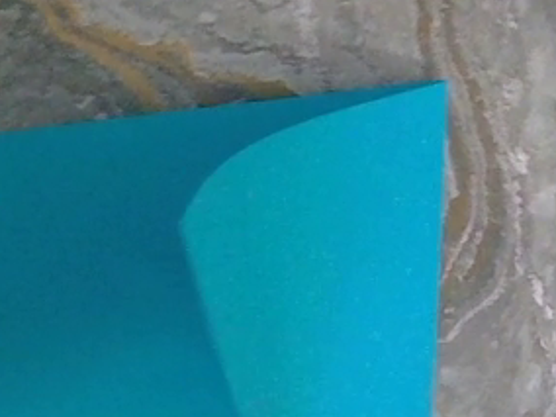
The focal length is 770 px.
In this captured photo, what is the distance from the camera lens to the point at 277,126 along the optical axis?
123mm

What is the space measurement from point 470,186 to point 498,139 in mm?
11

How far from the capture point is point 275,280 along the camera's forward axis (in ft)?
0.416

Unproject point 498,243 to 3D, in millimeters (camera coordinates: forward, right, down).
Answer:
(165, 48, 8)

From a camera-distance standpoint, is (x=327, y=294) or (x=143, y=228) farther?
(x=327, y=294)

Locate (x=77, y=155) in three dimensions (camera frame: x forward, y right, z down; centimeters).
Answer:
(10.6, -2.7, -0.7)

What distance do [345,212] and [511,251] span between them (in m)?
0.054

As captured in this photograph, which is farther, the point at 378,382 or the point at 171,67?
the point at 378,382

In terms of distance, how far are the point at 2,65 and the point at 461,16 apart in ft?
0.271

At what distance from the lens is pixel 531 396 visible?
18.5 cm

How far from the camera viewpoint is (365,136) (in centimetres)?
13.3

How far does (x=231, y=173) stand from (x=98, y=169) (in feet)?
0.067

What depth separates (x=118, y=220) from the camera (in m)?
0.110

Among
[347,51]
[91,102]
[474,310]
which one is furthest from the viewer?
[474,310]

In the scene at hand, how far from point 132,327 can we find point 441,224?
0.069 metres

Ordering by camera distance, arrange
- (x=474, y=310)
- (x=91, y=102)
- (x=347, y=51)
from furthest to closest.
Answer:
(x=474, y=310) → (x=347, y=51) → (x=91, y=102)

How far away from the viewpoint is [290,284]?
0.129 meters

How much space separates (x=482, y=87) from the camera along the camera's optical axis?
152 millimetres

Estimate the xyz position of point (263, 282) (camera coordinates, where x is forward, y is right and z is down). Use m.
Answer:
(0.125, -0.002, 0.012)

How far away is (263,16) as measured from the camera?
0.401 ft

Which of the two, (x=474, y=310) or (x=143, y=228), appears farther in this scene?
(x=474, y=310)

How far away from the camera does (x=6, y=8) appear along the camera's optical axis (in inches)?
4.01
